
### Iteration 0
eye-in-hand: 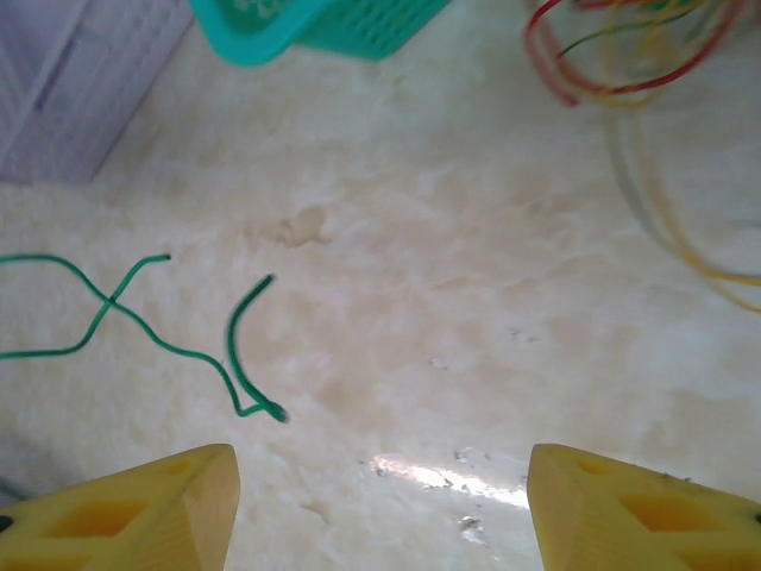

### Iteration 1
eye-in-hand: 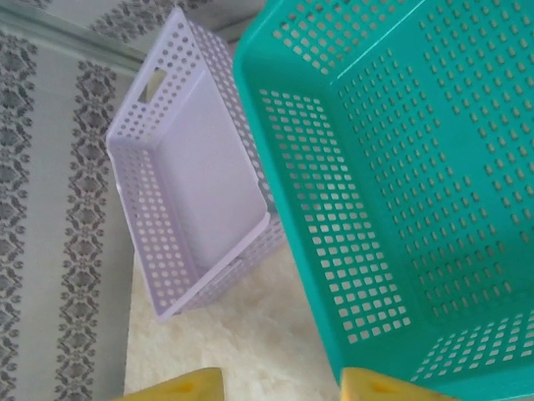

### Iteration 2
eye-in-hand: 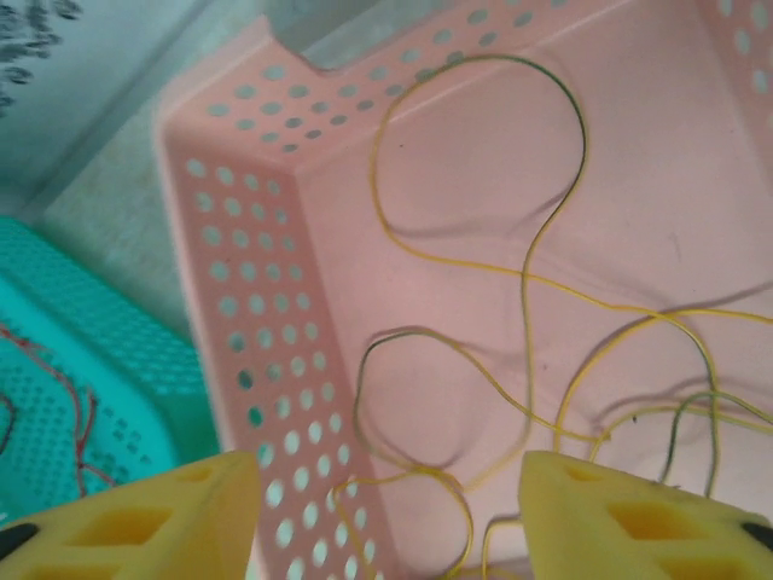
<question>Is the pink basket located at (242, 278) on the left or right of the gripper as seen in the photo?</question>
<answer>left</answer>
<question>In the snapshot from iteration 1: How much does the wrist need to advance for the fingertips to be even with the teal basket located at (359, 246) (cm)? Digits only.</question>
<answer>24.3</answer>
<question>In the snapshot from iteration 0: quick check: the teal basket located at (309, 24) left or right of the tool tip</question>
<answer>left</answer>
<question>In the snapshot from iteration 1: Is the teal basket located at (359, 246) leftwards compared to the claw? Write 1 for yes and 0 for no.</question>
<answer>0</answer>
